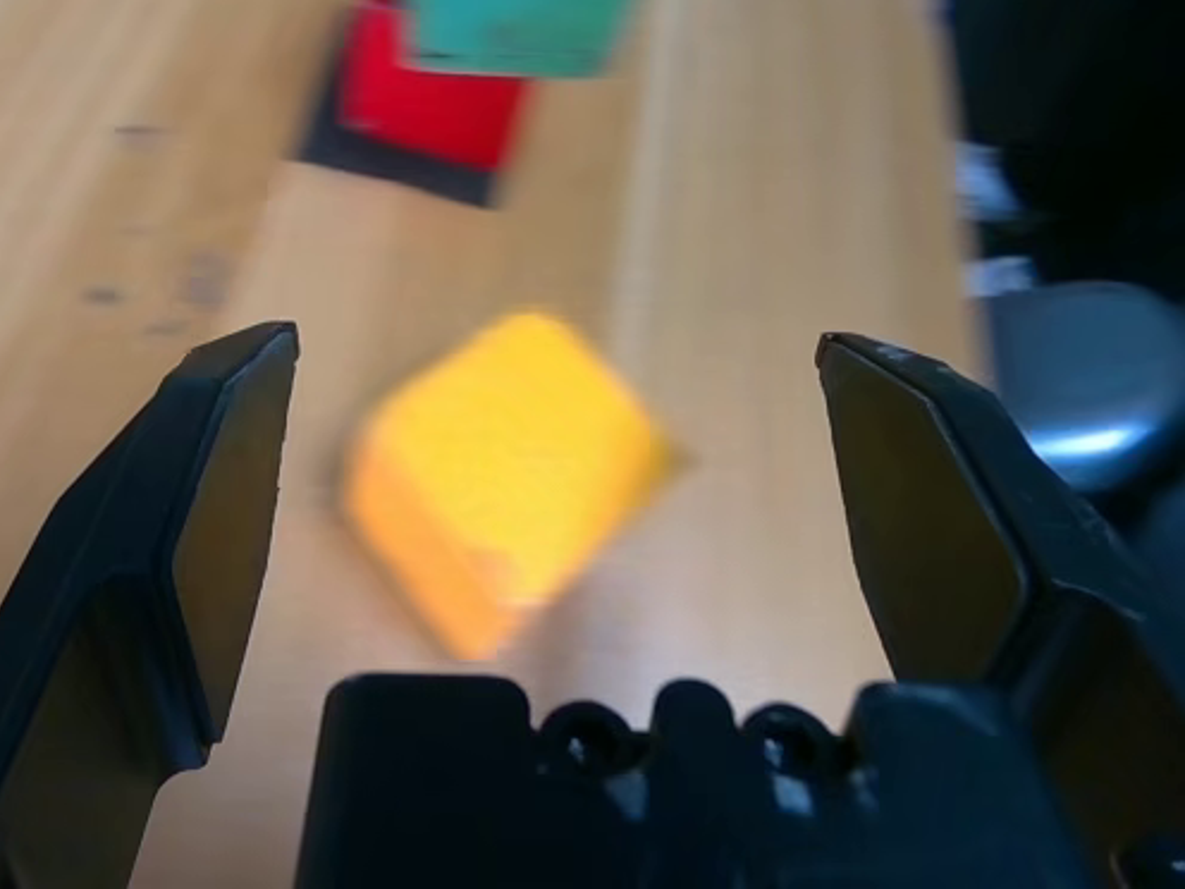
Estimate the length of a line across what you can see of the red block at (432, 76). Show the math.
True size ≈ 3.9 cm
Edges: (348, 52), (520, 102)
Size in the image = √((520 − 348)² + (102 − 52)²) = 179 px
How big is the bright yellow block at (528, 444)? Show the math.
True size ≈ 5.3 cm
Edges: (389, 571), (609, 372)
Size in the image = √((609 − 389)² + (571 − 372)²) = 297 px
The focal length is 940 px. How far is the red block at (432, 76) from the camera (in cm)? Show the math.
Depth = focal length × true size / size in the image = 940 × 3.9 / 179 = 20.5 cm
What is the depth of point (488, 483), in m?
0.140
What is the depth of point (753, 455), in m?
0.198
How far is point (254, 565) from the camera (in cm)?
10.2
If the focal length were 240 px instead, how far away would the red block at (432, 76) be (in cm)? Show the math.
Depth = focal length × true size / size in the image = 240 × 3.9 / 179 = 5.2 cm
